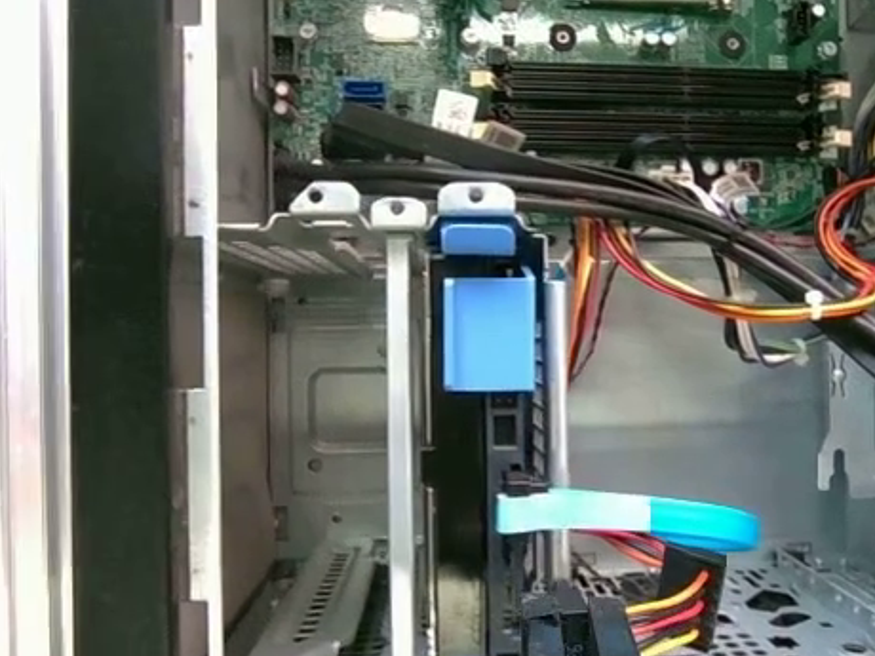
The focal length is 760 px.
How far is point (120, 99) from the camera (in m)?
0.149
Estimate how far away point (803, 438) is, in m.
0.348
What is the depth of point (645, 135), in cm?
28.9
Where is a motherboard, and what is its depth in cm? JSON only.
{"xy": [594, 14], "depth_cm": 31.9}
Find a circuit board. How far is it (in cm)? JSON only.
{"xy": [362, 10], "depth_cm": 30.9}
